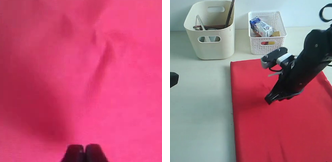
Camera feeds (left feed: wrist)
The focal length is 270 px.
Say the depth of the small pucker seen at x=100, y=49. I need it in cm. ~14.6cm
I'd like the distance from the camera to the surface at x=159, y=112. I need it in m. ~0.142m
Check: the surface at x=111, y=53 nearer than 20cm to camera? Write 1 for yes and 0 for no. 1
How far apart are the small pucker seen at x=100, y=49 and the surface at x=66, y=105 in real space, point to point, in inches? ~1.4in
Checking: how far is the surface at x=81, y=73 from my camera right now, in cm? ~14.6cm
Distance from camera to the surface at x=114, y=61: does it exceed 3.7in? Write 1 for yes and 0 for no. 1
